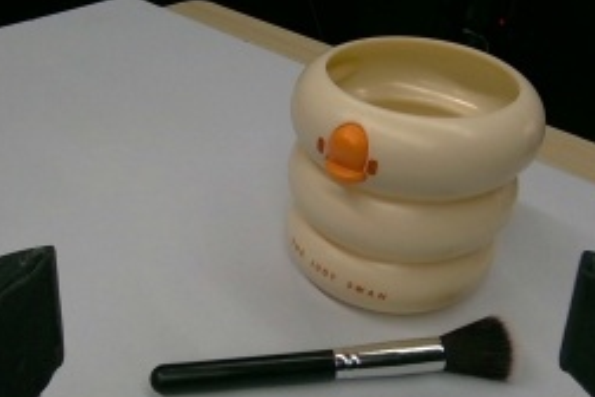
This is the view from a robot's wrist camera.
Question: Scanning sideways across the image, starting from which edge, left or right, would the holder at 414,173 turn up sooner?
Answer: Right

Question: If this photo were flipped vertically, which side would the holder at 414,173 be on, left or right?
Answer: Right

